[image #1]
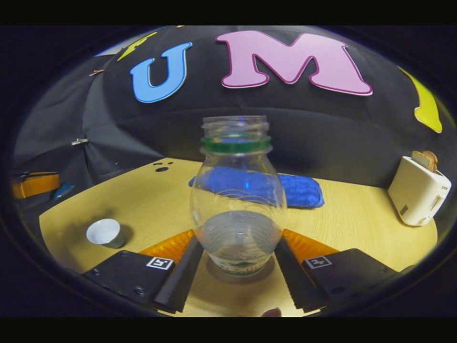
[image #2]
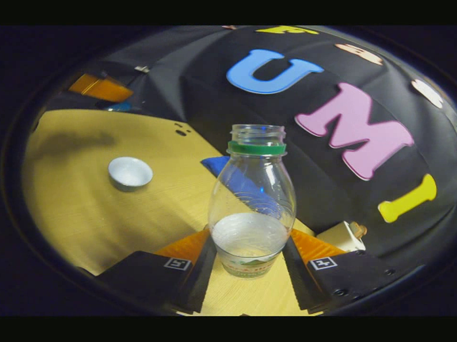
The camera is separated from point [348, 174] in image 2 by 37 cm.
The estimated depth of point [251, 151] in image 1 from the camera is 8 cm.
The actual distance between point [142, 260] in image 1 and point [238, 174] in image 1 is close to 9 cm.
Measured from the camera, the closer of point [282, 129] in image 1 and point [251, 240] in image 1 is point [251, 240] in image 1.
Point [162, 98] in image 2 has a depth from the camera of 56 cm.
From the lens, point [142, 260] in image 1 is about 6 cm away.
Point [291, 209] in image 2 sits 9 cm from the camera.
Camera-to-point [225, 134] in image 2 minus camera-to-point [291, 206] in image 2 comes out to 50 cm.
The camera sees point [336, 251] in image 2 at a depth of 7 cm.
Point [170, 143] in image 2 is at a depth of 45 cm.
